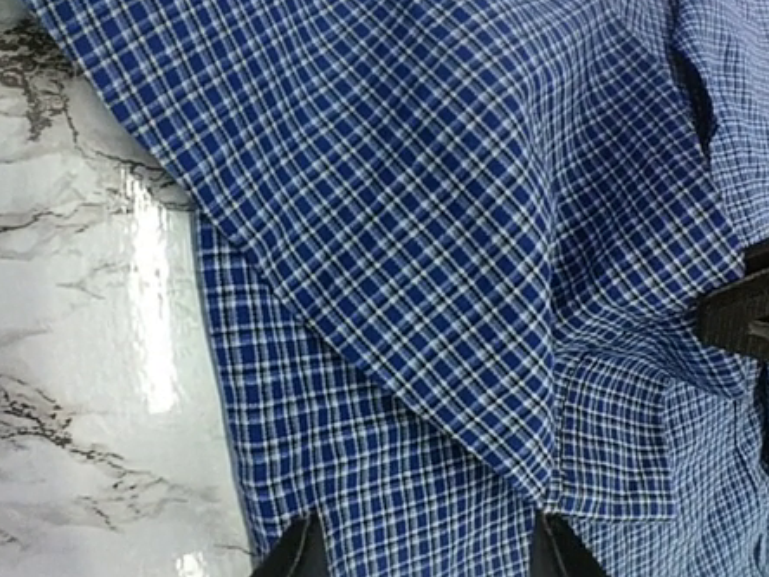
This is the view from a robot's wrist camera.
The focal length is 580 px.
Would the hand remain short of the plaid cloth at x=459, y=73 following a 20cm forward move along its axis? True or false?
false

